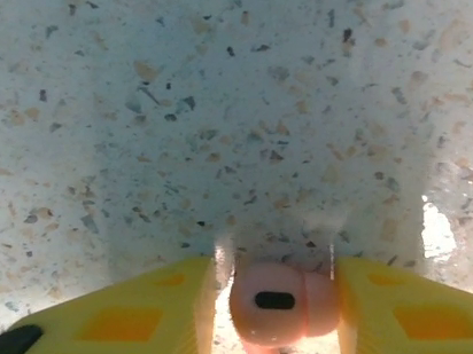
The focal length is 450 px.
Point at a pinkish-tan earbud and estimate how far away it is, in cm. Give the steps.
Pixel: (282, 305)
Edge pixels: (233, 322), (336, 322)
Apparent span = 336 − 233 = 103 px
Actual span ≈ 2.0 cm
Distance = focal length × actual span ÷ apparent span = 450 × 2.0 ÷ 103 = 8.7 cm
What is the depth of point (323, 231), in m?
0.090
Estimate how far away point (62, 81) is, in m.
0.082
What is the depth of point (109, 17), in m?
0.079
